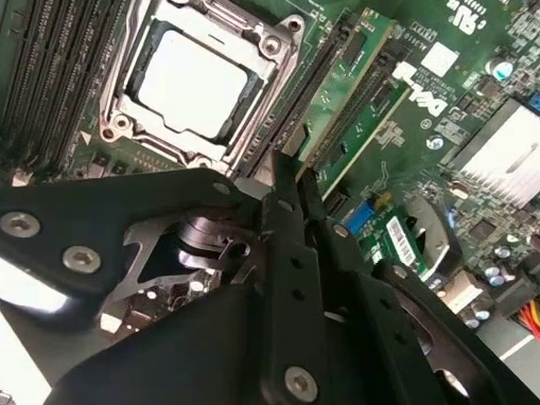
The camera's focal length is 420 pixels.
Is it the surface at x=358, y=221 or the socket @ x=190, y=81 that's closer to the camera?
socket @ x=190, y=81
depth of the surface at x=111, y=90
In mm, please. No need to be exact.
202
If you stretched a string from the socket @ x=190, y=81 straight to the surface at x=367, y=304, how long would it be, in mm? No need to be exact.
144
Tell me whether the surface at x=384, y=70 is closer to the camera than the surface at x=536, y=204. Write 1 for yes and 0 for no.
1
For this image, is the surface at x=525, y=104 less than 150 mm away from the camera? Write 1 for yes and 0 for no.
0
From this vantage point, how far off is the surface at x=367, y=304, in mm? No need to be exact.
93
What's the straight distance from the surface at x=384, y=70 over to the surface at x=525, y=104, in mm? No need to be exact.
72
